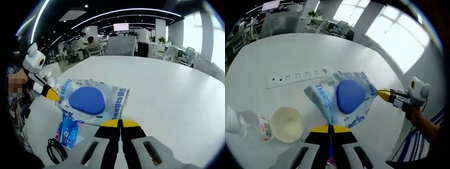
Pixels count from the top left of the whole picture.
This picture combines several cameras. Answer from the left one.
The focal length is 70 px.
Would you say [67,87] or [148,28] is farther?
[148,28]

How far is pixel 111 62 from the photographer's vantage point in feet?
2.27

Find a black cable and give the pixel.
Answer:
[56, 148]

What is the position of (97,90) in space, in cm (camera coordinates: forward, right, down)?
(19.7, -5.6, 1.2)

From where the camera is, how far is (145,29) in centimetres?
175.6

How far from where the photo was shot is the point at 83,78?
488 millimetres

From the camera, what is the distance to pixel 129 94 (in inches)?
13.04

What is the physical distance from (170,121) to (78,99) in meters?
0.31

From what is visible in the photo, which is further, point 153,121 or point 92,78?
point 92,78

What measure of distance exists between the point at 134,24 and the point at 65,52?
5008 mm

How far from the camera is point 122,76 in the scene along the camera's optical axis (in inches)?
18.04

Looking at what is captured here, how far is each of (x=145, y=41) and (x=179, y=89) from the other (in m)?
2.21

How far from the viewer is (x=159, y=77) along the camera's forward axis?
0.42 metres

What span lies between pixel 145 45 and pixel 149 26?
11.987 feet

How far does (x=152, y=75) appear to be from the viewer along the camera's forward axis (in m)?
0.45

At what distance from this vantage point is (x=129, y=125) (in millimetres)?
91

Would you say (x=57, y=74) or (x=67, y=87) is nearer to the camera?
(x=67, y=87)

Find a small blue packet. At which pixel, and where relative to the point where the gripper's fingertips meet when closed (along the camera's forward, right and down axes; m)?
(68, 128), offset (0.062, -0.191, 0.097)

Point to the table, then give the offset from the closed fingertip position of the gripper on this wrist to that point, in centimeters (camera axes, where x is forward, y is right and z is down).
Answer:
(168, 88), offset (20.7, 25.8, -4.3)

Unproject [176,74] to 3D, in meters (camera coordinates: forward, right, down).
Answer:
(0.447, 0.457, -0.093)
